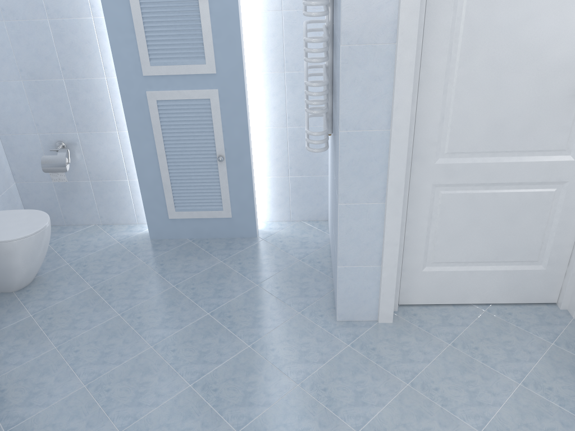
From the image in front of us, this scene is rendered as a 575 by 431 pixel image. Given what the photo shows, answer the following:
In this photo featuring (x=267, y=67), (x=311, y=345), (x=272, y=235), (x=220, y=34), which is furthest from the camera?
(x=272, y=235)

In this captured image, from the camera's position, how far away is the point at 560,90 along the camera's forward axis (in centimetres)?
201

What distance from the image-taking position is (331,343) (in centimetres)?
237

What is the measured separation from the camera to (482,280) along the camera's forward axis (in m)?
2.48

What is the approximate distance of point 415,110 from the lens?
202 cm

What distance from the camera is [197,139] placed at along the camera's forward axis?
114 inches

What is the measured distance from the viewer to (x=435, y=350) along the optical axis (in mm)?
2300

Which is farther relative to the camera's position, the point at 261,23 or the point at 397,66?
the point at 261,23

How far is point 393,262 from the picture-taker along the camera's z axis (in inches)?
90.2

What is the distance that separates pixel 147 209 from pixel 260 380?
1439mm

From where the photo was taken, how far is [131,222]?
342 cm

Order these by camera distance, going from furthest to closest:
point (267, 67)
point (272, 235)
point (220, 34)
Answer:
point (272, 235) > point (267, 67) > point (220, 34)

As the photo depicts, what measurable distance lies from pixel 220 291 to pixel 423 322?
108 cm

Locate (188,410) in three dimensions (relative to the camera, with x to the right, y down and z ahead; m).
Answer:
(-0.41, 0.81, 2.06)

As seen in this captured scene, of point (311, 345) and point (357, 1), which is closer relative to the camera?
point (357, 1)

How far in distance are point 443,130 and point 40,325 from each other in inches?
86.0

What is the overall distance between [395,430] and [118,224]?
230cm

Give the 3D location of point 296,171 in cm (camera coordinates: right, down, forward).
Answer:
(6, -28, 319)

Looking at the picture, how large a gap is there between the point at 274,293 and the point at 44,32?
196cm

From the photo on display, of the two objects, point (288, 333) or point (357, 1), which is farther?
point (288, 333)

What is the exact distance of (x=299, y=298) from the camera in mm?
2664

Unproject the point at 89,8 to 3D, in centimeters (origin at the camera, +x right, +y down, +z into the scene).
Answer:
(-109, -114, 274)

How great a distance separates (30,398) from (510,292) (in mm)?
2301
